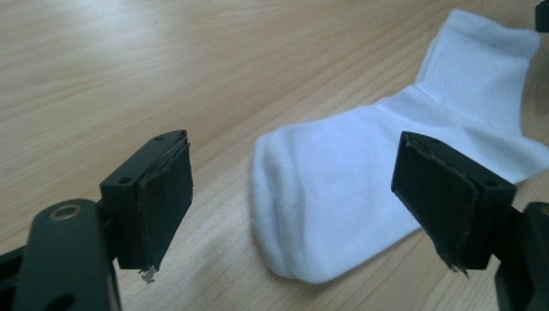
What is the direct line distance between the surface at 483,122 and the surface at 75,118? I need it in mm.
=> 271
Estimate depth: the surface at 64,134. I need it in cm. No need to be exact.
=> 17
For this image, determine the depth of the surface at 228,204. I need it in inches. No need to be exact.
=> 6
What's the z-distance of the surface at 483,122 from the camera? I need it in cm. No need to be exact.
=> 20
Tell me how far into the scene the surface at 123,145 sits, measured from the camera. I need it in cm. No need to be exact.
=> 17
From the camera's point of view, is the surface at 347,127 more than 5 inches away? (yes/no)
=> Yes.
